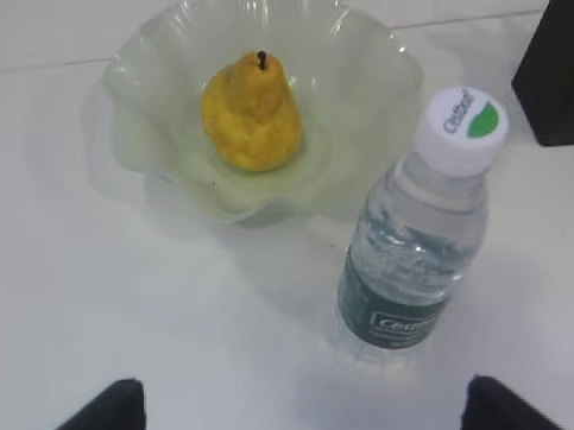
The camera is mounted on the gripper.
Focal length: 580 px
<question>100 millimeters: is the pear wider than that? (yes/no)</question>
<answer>No.</answer>
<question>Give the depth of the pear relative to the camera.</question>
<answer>About 374 millimeters.</answer>
